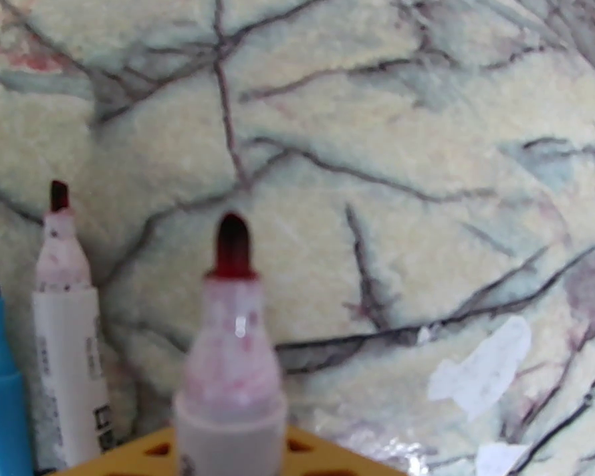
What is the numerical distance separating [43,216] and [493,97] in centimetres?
12.6

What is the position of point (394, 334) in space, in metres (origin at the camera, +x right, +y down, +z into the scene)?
(0.025, 0.024, 0.109)

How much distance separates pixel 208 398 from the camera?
50mm

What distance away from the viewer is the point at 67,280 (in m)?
0.086

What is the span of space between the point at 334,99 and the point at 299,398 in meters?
0.074

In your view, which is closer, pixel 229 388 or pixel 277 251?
pixel 229 388

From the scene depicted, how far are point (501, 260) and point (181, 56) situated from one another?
10.1 cm

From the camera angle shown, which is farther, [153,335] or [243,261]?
[153,335]

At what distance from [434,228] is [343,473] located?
0.065 meters

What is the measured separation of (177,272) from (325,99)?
55 millimetres

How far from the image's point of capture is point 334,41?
108 mm

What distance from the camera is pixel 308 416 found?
106mm

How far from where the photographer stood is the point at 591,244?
12.0 centimetres

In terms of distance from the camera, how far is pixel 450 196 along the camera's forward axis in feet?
0.367

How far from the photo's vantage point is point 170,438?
79 mm

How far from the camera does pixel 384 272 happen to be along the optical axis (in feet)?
0.357

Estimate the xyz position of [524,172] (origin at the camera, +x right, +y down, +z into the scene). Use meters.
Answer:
(0.067, -0.018, 0.116)

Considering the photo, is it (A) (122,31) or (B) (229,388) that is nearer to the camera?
(B) (229,388)

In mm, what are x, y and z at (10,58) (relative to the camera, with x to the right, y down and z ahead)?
(-76, -49, 95)

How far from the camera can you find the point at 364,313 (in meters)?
0.108

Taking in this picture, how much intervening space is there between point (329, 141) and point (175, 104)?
39 mm
